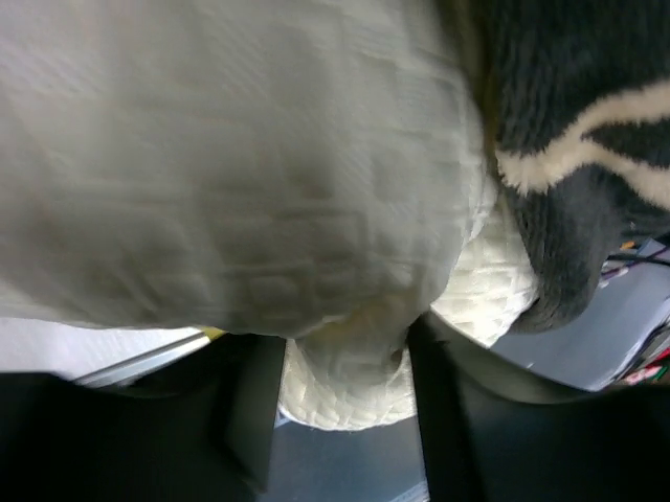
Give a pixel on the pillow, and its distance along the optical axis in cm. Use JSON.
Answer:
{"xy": [230, 157], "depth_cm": 7.9}

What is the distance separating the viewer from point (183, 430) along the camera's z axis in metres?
0.058

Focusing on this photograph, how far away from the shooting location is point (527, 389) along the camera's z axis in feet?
0.218

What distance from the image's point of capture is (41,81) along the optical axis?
65mm

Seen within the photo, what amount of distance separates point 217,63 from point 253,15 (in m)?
0.010

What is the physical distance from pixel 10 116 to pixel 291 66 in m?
0.047

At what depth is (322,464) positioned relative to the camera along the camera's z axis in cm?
40.9

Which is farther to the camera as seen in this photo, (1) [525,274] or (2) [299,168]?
(1) [525,274]

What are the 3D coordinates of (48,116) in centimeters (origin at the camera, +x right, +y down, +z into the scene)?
(-4.9, -2.3, 6.7)

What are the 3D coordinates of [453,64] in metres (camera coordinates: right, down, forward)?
(0.026, -0.043, 0.093)

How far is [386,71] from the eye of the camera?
3.32 inches

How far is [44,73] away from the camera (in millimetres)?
65

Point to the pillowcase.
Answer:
(586,126)

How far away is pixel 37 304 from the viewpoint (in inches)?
3.28

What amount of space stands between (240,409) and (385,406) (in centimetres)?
6.4

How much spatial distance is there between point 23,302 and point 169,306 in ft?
0.092

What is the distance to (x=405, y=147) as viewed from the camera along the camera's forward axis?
9.2 cm

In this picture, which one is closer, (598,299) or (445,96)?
(445,96)

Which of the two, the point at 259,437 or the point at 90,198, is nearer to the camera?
the point at 90,198
